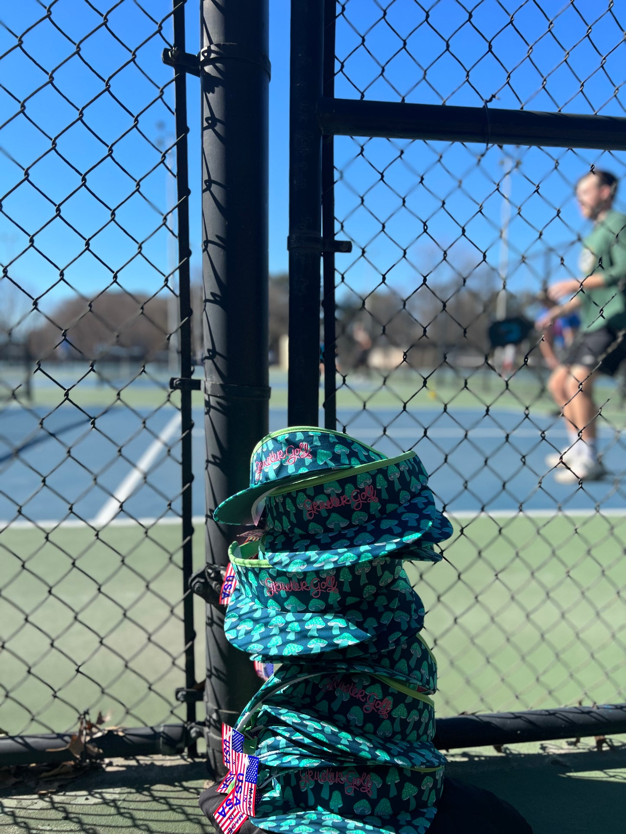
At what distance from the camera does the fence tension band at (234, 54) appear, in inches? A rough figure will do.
37 in
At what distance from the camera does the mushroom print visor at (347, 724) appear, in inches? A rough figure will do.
33 in
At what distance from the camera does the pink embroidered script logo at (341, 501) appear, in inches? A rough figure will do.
33 in
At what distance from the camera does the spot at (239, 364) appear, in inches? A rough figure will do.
39 in
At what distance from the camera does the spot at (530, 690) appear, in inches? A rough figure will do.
55 in
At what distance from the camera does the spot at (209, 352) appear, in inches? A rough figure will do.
40 in
